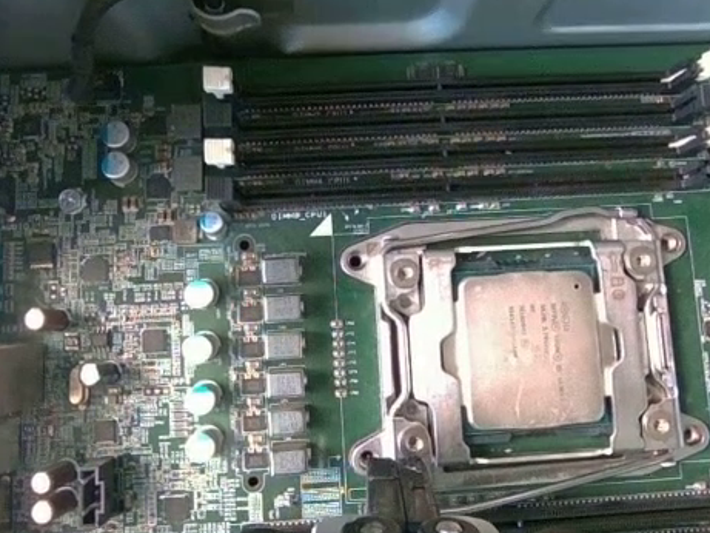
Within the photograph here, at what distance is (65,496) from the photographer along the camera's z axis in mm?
159

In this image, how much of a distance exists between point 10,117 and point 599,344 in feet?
0.60

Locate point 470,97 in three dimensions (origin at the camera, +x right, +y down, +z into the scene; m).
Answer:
(0.035, -0.050, 0.180)

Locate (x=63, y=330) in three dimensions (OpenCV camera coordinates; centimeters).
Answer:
(-8.3, 1.8, 17.3)

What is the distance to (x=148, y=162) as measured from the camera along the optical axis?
178 mm

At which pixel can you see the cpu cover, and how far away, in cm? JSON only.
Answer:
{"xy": [415, 336], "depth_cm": 17.1}

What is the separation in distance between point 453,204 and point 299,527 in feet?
0.33

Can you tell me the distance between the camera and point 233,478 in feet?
0.56

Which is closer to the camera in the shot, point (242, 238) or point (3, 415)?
point (3, 415)

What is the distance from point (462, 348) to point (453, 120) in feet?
0.22

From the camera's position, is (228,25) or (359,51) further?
(359,51)

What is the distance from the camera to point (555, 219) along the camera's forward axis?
0.581ft

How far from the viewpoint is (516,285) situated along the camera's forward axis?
17.0cm

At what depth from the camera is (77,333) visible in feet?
0.57

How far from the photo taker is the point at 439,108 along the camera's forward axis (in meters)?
0.18

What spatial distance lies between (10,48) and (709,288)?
0.706 feet

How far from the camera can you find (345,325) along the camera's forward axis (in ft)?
0.58
